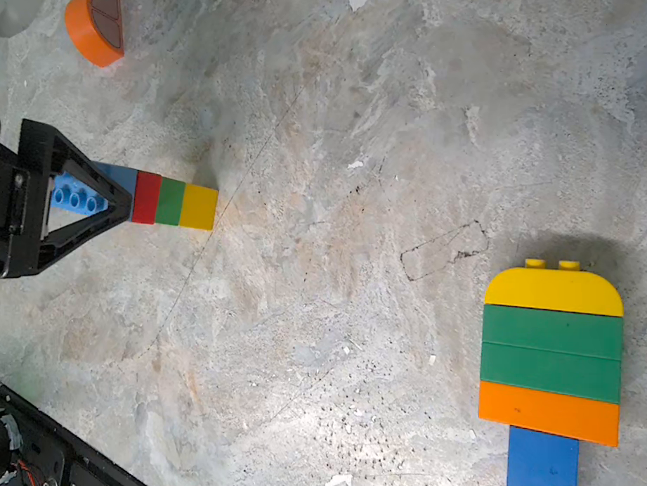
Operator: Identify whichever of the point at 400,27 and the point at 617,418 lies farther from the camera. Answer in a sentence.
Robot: I'd go with the point at 400,27.
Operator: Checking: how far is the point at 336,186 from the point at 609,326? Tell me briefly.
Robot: Straight line: 0.182 meters.
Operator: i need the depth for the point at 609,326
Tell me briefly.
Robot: Maybe 0.235 meters.
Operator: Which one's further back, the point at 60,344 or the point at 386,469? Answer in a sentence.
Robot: It's the point at 60,344.
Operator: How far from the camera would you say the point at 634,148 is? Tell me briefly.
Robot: 0.264 meters, roughly.
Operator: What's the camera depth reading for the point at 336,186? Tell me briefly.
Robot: 0.341 meters from the camera.
